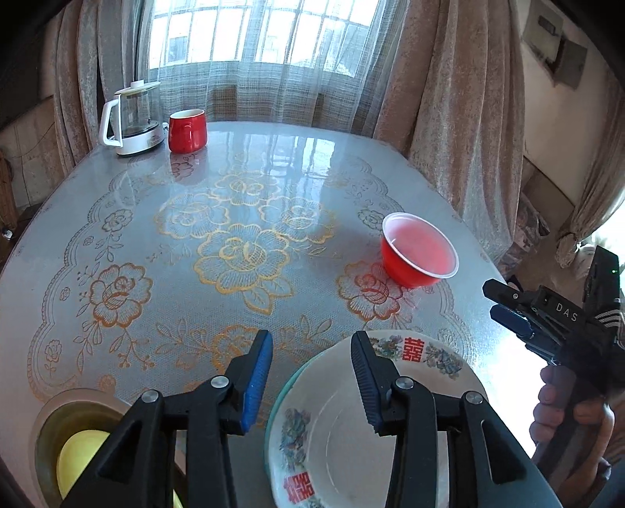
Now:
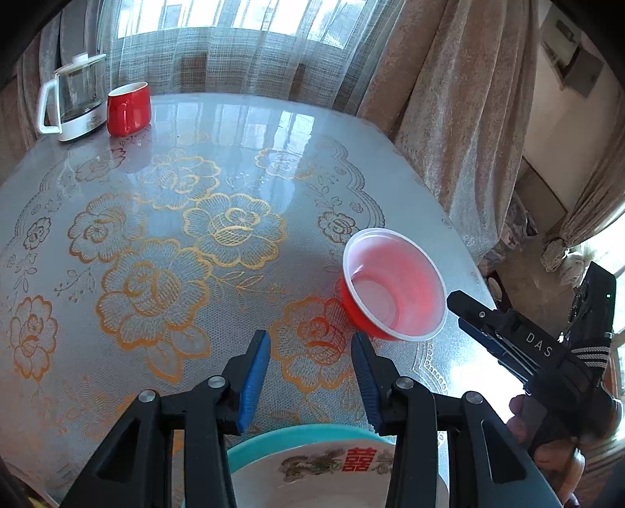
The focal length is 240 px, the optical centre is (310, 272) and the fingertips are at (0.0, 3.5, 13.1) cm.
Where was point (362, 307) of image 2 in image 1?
[404, 258]
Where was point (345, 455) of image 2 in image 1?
[403, 343]
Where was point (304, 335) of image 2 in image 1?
[360, 284]
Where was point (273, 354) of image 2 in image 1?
[339, 295]
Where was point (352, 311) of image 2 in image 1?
[394, 265]
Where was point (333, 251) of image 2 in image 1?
[372, 234]
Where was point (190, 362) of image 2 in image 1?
[279, 300]
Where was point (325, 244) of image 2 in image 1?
[365, 230]
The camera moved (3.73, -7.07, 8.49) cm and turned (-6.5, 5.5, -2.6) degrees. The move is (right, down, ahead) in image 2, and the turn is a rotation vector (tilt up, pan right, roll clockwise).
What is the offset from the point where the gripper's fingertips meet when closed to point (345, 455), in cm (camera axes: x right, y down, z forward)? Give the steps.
Same point in image 1: (403, 343)
Lens distortion: too large to triangulate
Depth by eye: about 11.5 cm
Right of the camera: about 2.1 cm
Down from the camera: about 11.2 cm
Offset = (right, down, depth) - fingertips = (2.1, 11.2, 11.5) - (0.0, 3.5, 13.1) = (2.1, 7.7, -1.6) cm
Would the fingertips close on that exact spot? no
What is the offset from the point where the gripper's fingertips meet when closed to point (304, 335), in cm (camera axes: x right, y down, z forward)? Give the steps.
Same point in image 1: (360, 284)
Lens distortion: small
Corrected for the turn = (360, 284) rotated by (6.5, -5.5, 2.6) degrees = (336, 258)
Disparity in y = 258 - 335 = -77 px
Pixels from centre = 258 - 272 = -14 px
Depth = (focal length * move down - pixels from centre * move ahead) / disparity = (240 * (-7.07) - (-14) * 8.49) / (-77) = (-1696.8 - (-118.86)) / (-77) = -1577.94 / (-77) = 20.5 cm
Right of the camera = (x - centre x) * depth / focal length = (304 - 310) * 20.5 / 240 = -0.5 cm
Down from the camera = (y - centre y) * depth / focal length = (335 - 272) * 20.5 / 240 = 5.4 cm
Offset = (right, down, depth) - fingertips = (-0.5, 5.4, 20.5) - (0.0, 3.5, 13.1) = (-0.5, 1.9, 7.4) cm
Would the fingertips close on that exact spot? no
